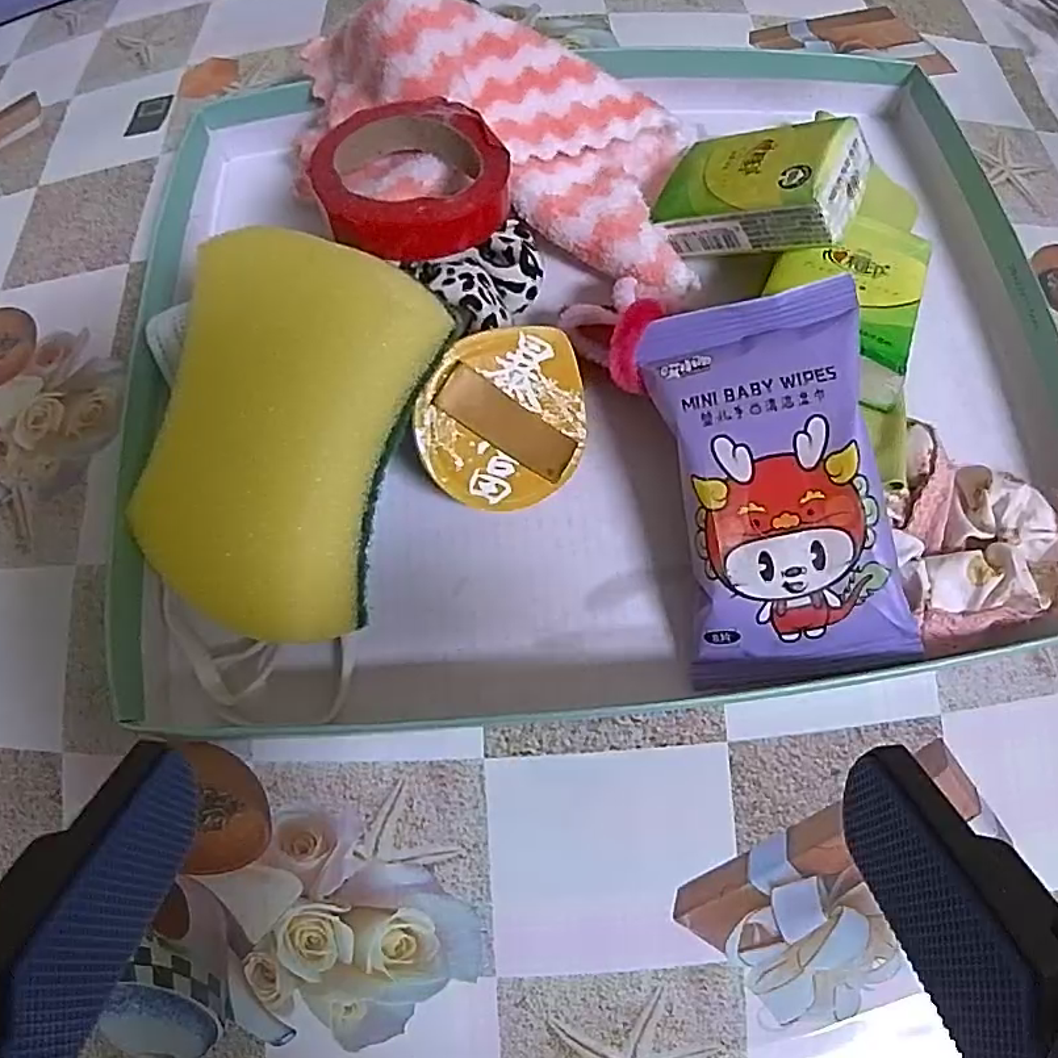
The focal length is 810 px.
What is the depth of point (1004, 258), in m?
0.24
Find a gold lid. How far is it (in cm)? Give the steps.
Location: (506, 418)
Opposite edges: (481, 331), (517, 510)
Span in pixels = √((517 - 481)² + (510 - 331)²) = 183 px
Real span ≈ 5.0 cm
Depth = focal length × real span / span in pixels = 810 × 5.0 / 183 = 22.1 cm
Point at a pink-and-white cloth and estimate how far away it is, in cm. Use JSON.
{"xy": [539, 103], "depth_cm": 23.8}
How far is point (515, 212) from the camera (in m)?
0.25
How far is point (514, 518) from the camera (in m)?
0.23
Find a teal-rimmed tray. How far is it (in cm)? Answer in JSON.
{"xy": [1012, 247], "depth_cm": 23.2}
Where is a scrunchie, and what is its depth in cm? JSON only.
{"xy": [1012, 550], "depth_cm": 19.1}
